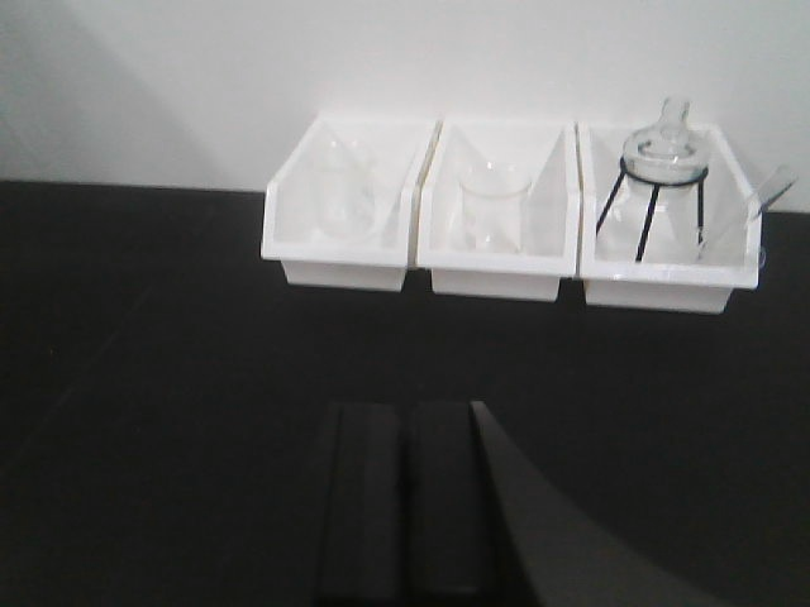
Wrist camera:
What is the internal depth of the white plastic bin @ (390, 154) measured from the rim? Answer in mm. 107
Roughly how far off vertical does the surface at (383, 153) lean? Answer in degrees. 20
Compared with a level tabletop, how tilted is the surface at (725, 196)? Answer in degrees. 79
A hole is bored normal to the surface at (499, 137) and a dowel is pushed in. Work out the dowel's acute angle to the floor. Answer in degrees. 8
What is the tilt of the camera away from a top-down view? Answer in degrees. 50
